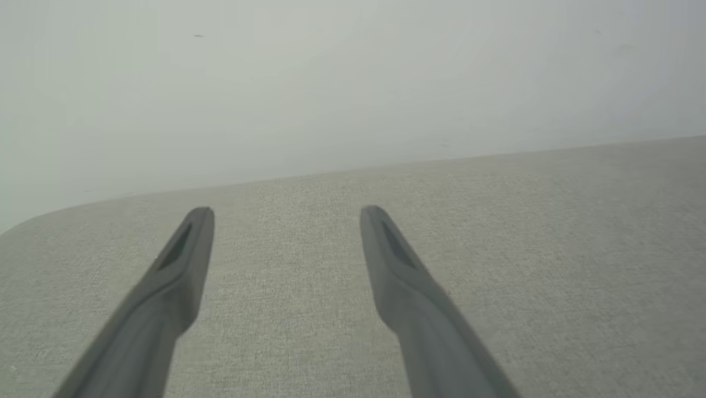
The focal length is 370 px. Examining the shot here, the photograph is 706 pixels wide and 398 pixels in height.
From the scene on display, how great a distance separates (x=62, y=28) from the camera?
492 millimetres

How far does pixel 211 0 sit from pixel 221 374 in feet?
1.640

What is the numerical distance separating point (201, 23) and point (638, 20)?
0.659 meters

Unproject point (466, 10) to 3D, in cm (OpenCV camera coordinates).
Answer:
(16.5, -27.5, 55.5)

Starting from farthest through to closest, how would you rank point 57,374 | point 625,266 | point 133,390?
1. point 625,266
2. point 57,374
3. point 133,390

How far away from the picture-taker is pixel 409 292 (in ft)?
0.254

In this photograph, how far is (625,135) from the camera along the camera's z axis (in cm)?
69.1

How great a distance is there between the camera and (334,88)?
1.934 ft

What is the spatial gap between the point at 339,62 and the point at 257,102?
145 millimetres

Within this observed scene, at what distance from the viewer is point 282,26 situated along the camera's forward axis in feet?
1.744

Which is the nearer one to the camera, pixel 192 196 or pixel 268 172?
pixel 192 196

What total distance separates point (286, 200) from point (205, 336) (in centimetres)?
18.2

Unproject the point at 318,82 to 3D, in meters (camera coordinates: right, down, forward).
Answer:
(-0.054, -0.185, 0.581)

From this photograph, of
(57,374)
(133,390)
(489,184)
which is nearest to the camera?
(133,390)

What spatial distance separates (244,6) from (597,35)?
53.4 centimetres

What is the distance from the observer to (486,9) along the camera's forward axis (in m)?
0.558

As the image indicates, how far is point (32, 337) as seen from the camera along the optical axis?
9.66 inches

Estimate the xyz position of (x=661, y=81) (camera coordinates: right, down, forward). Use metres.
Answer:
(0.504, -0.192, 0.649)

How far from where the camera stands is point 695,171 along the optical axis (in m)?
0.391

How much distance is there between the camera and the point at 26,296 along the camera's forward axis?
286mm

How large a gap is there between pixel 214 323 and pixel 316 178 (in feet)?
0.767

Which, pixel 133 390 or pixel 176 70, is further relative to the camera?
pixel 176 70

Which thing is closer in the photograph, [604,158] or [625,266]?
[625,266]
